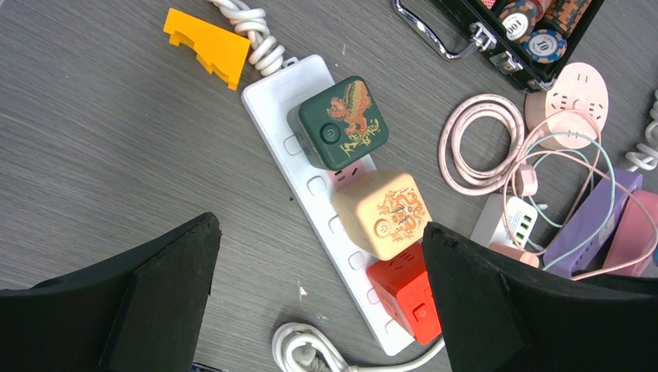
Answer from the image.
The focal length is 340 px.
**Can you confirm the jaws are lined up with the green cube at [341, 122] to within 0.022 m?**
no

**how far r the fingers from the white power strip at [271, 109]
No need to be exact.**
approx. 0.16 m

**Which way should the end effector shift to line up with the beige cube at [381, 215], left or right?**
right

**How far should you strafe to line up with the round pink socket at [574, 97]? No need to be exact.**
0.29 m right

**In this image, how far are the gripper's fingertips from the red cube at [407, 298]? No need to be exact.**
approx. 0.16 m

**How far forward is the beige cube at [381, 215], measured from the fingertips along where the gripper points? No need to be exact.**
approx. 0.07 m

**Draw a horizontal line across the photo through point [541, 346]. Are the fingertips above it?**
yes

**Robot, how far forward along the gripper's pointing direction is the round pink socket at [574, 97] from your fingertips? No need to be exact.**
approx. 0.25 m

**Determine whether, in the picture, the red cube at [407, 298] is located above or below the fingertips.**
below

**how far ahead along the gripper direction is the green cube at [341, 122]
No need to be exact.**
approx. 0.11 m

